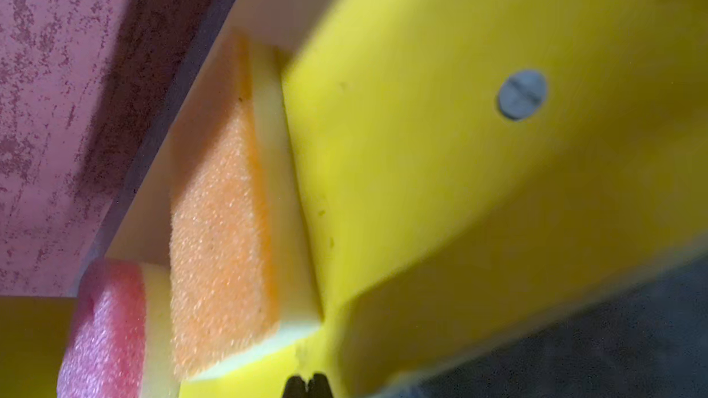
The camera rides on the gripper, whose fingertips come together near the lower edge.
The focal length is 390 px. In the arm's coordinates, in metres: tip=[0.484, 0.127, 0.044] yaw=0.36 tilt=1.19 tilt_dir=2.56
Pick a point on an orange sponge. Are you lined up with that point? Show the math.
Orange sponge: at (245, 307)
Where the gripper would land if it went straight down: (357, 390)
Error right in the image ~ -0.021 m
Error up in the image ~ 0.021 m
Image right, in the arm's axes = (cos(yaw), sin(yaw)) = (cos(0.36), sin(0.36)) = (0.936, 0.352)
Image up, in the arm's axes = (-sin(yaw), cos(yaw)) = (-0.352, 0.936)
Move = error right * image right + error up * image up = -0.021 * (0.936, 0.352) + 0.021 * (-0.352, 0.936) = (-0.027, 0.012) m
New position = tip + move = (0.484, 0.127) + (-0.027, 0.012) = (0.457, 0.139) m
Distance to move = sqrt((-0.027)**2 + 0.012**2) = 0.030 m
Lined up (within 0.02 m)? 0.030 >= 0.02, so no
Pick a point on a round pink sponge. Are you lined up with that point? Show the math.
Round pink sponge: at (115, 385)
Where the gripper would land if it went straight down: (357, 390)
Error right in the image ~ -0.114 m
Error up in the image ~ -0.004 m
Image right, in the arm's axes = (cos(yaw), sin(yaw)) = (cos(0.36), sin(0.36)) = (0.936, 0.352)
Image up, in the arm's axes = (-sin(yaw), cos(yaw)) = (-0.352, 0.936)
Move = error right * image right + error up * image up = -0.114 * (0.936, 0.352) + (-0.004) * (-0.352, 0.936) = (-0.105, -0.044) m
New position = tip + move = (0.484, 0.127) + (-0.105, -0.044) = (0.379, 0.083) m
Distance to move = sqrt((-0.105)**2 + (-0.044)**2) = 0.114 m
Lined up (within 0.02 m)? 0.114 >= 0.02, so no
